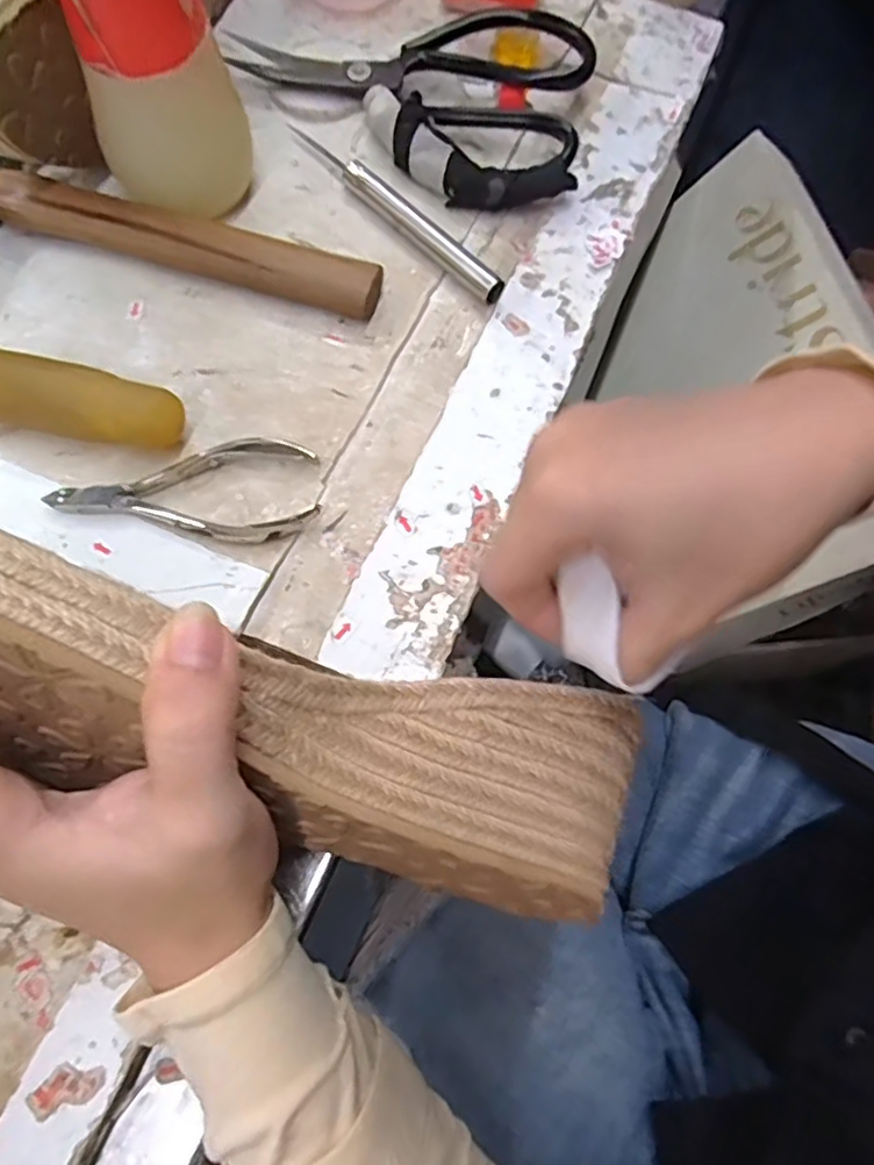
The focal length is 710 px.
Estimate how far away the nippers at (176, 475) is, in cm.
28.0
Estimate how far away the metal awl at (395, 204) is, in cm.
33.6
